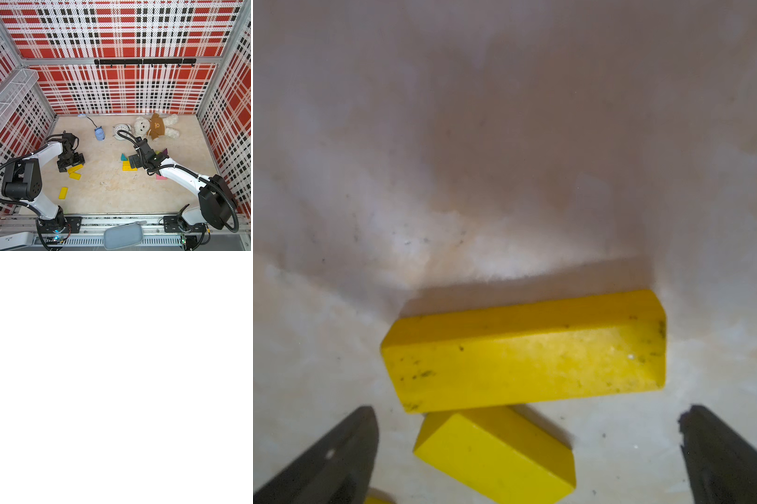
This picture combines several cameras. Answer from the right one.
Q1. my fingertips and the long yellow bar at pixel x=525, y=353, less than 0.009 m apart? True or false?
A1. false

